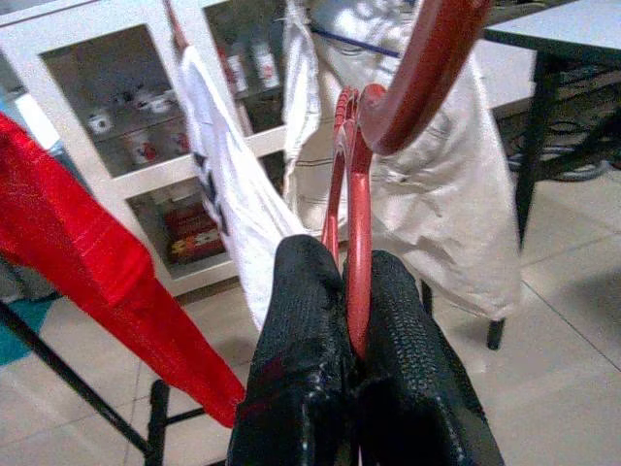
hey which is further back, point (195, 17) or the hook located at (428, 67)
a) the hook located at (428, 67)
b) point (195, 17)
b
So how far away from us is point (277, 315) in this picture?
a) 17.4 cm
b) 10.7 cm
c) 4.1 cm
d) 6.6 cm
d
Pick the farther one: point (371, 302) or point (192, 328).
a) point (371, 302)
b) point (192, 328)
b
